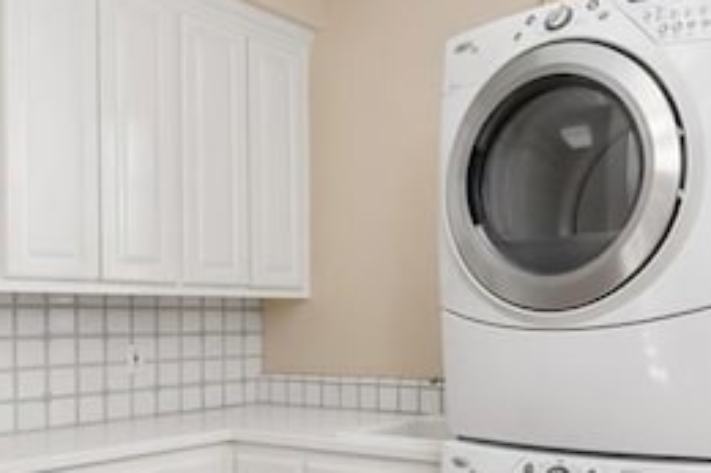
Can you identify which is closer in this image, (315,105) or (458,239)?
(458,239)

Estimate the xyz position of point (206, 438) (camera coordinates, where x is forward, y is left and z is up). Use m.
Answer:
(2.55, 0.44, -0.63)

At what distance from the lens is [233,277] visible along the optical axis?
299cm

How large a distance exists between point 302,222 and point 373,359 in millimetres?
616

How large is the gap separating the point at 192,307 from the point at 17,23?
1.17 metres

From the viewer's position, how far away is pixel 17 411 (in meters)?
2.71

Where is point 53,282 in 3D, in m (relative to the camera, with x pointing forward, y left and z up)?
(2.51, 0.83, -0.15)

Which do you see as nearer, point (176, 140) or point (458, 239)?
point (458, 239)

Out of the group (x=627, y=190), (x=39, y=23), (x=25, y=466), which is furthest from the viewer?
(x=39, y=23)

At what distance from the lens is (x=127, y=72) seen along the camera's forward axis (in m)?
2.75

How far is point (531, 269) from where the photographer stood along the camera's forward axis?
5.35 ft

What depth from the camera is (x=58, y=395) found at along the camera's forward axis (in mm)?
2817

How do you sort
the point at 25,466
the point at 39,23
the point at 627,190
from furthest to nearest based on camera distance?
the point at 39,23 → the point at 25,466 → the point at 627,190

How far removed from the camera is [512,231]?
1709mm

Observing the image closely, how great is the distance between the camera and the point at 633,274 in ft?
4.74

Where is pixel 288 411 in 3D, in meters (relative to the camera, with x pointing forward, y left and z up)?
(3.09, 0.23, -0.67)

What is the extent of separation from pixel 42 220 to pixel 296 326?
43.5 inches

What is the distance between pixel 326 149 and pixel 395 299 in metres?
0.68

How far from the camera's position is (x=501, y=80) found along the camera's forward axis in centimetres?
172

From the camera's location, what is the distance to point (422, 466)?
212 centimetres

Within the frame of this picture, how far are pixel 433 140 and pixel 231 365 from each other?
4.03 feet

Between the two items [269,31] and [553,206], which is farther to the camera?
[269,31]

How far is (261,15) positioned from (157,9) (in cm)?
44
